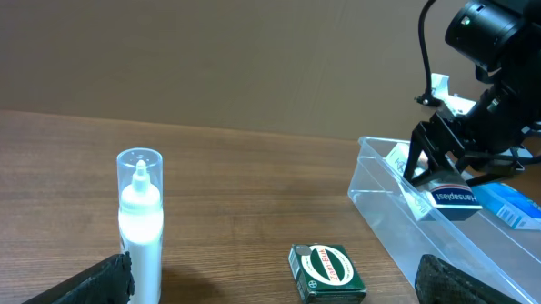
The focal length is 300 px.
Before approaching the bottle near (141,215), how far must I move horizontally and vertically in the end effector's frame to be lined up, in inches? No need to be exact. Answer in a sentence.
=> It's 4 in left and 2 in down in the gripper's frame.
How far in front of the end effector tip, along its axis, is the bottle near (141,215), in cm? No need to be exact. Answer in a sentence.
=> Only counting the approach direction, the bottle near (141,215) is forward of the fingertip plane by 9 cm.
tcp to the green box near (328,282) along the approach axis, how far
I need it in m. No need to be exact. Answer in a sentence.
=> In the gripper's forward direction, the gap from the tips to the green box near (328,282) measures 0.14 m.
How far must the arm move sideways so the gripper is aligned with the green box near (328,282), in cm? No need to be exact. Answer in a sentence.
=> Taken left-right from the claw, the green box near (328,282) is located 5 cm right.
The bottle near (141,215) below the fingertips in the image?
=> No.
